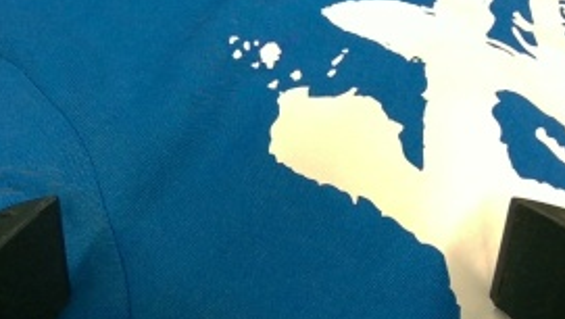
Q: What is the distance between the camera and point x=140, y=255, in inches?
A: I'd say 3.3 in.
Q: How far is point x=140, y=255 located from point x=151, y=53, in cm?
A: Around 5.4 cm, point to point.
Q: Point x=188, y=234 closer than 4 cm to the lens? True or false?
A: False.
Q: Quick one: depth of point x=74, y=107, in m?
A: The camera is 0.102 m from point x=74, y=107.
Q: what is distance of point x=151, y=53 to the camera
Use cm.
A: 11.4 cm or so.
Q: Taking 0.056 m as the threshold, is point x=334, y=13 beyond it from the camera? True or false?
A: True.
